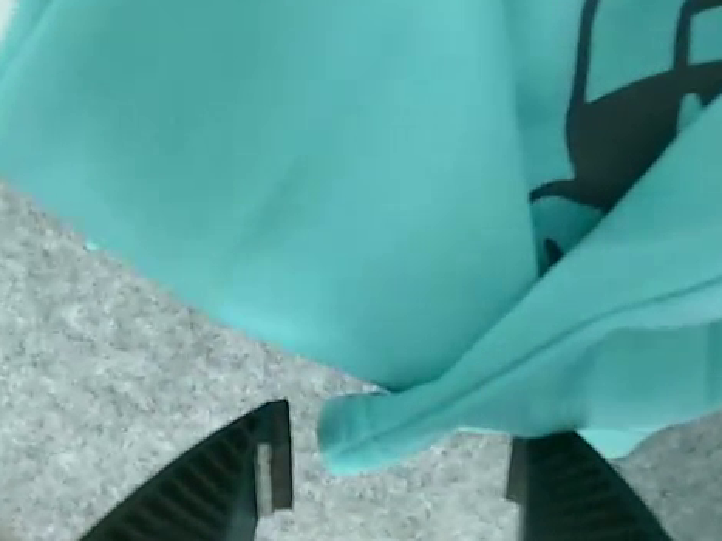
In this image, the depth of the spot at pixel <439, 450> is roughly 181 mm.
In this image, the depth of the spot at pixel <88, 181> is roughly 104 mm.
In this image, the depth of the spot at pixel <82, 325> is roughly 154 mm.
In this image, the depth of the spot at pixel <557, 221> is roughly 126 mm.
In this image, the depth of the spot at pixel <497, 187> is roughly 108 mm.
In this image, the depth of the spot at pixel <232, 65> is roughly 102 mm.
